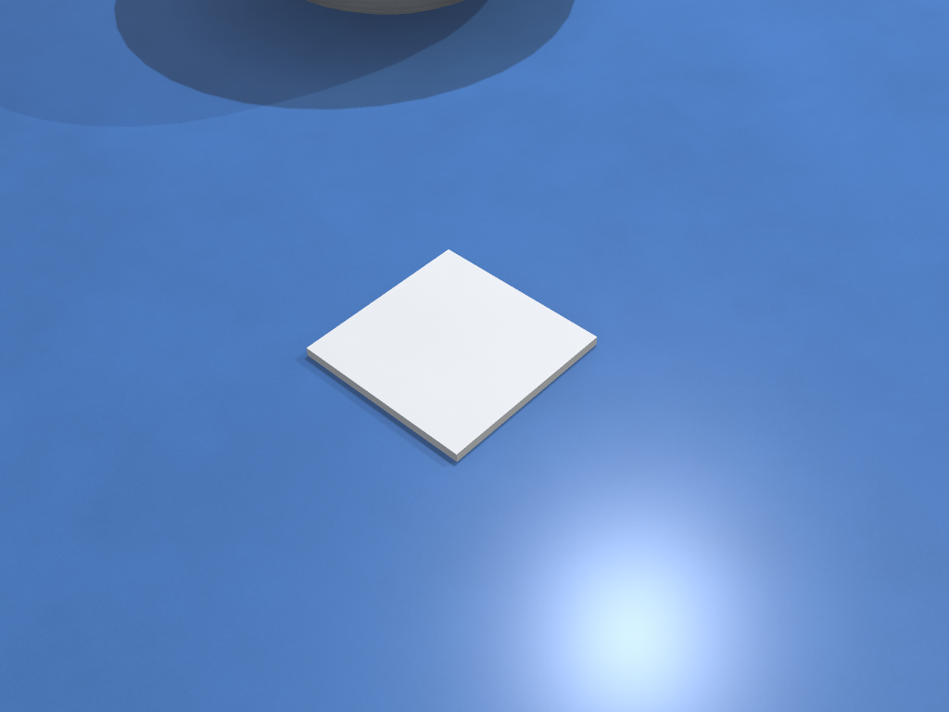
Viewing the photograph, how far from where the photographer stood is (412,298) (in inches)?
13.35

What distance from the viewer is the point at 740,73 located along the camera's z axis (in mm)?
434

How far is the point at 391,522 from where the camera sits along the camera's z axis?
28.4 centimetres

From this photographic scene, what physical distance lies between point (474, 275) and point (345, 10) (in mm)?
169

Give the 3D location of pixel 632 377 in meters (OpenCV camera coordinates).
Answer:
(0.045, 0.006, 0.319)

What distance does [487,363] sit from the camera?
0.32 meters

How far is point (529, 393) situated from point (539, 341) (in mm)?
21

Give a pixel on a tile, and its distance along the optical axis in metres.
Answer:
(452, 351), 0.323 metres

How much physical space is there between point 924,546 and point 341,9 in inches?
12.20

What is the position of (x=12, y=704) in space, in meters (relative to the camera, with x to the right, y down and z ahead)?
(-0.104, 0.078, 0.250)

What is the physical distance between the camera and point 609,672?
25.3 cm

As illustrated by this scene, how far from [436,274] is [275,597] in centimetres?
12.0

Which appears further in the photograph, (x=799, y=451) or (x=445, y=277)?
(x=445, y=277)

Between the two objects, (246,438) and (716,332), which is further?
(716,332)

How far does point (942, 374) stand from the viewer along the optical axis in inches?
12.53

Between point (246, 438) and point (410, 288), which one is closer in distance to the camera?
point (246, 438)

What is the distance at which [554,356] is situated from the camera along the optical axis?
32.1 cm

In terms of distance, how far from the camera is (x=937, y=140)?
40.0cm
